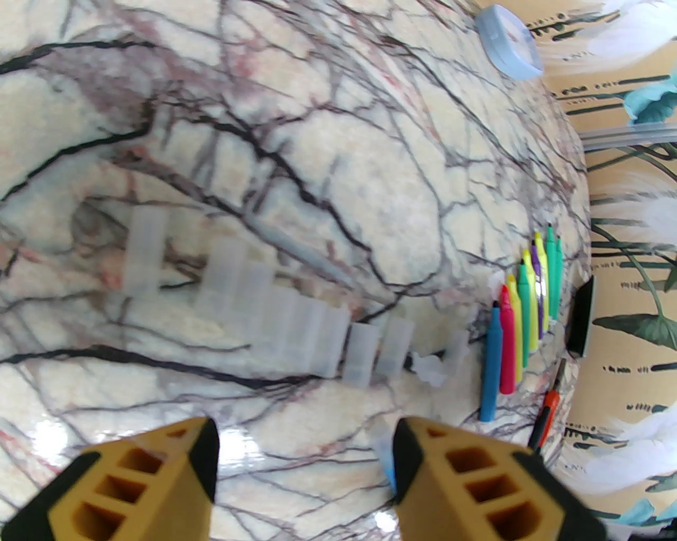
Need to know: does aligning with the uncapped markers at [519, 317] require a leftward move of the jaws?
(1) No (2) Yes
1
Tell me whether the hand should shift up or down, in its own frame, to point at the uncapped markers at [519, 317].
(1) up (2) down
2
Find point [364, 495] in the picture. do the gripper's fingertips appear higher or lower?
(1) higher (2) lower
1
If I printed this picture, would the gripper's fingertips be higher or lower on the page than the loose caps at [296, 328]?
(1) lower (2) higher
1
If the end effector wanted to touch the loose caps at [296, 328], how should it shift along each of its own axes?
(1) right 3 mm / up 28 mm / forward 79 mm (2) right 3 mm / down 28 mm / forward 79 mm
2
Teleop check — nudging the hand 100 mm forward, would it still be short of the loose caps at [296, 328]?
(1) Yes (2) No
2
